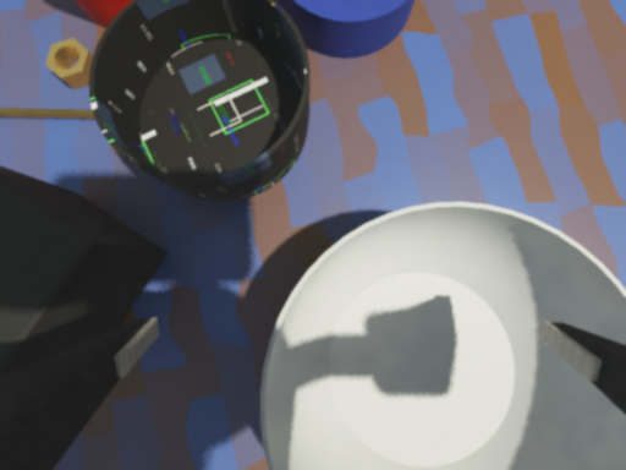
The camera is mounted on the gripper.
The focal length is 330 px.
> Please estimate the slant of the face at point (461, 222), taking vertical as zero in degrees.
14 deg
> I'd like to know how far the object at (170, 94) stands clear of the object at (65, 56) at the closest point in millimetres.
24 mm
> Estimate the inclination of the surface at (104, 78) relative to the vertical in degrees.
0 deg
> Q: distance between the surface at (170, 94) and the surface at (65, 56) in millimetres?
50 mm
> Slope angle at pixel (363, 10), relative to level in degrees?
0 deg
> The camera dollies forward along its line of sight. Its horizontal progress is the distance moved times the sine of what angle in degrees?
7 deg
